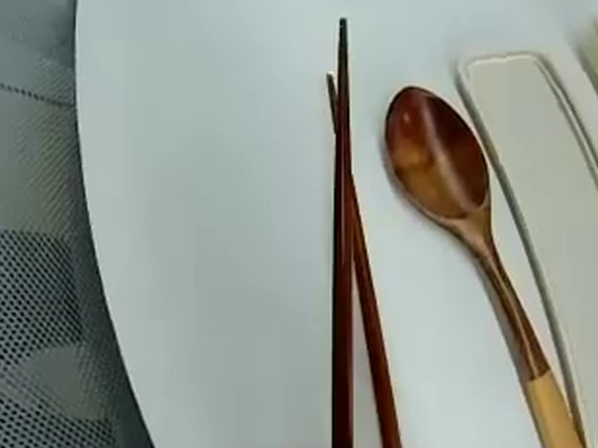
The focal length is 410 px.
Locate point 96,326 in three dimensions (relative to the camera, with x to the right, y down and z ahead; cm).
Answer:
(-11.4, 5.4, 20.4)

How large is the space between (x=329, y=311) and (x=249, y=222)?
0.169ft

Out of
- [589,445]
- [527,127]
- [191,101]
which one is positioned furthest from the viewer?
[191,101]

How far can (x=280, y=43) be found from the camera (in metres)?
0.200

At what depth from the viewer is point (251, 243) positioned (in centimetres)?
17.6

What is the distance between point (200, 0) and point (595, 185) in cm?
23.8

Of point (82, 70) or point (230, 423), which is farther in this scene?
point (82, 70)

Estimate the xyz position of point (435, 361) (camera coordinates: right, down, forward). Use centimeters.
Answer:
(5.6, 5.6, 15.4)

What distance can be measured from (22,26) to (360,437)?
13.03 inches

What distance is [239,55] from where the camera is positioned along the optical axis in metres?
0.202

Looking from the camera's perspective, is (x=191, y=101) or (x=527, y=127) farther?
(x=191, y=101)

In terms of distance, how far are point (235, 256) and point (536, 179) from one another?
0.140 metres

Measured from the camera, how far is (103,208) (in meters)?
0.190

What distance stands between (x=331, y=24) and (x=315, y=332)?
156mm

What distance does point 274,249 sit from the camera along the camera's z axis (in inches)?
6.85

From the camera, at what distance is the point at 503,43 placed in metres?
0.187

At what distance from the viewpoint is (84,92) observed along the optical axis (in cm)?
21.2

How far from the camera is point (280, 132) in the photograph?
18.7 centimetres

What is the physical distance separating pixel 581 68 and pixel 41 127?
32.4cm

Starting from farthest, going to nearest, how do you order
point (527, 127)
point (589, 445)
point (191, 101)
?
point (191, 101) → point (527, 127) → point (589, 445)

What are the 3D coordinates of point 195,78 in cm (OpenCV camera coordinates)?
(-5.5, -7.7, 20.2)

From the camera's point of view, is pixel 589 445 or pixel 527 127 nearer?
pixel 589 445

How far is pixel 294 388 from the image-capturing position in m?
0.159
